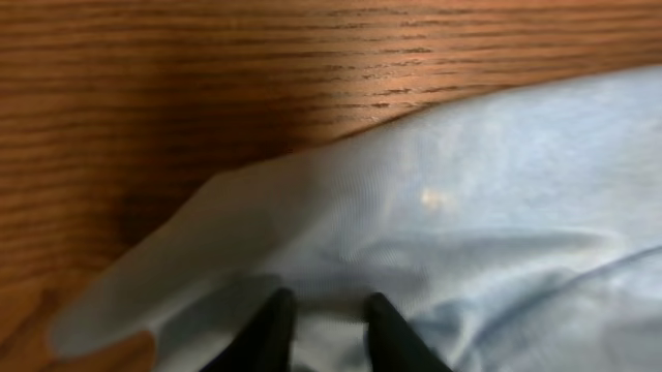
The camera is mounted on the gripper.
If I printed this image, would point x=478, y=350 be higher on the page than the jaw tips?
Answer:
No.
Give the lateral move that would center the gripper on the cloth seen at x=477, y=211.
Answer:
Laterally, the cloth seen at x=477, y=211 lies away from the gripper tips by 4.8 cm right.
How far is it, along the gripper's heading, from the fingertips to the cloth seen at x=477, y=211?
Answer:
For the fingertips to be even with the cloth seen at x=477, y=211, the arm must advance 2.4 cm.
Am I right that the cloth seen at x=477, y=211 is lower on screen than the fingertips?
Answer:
No.
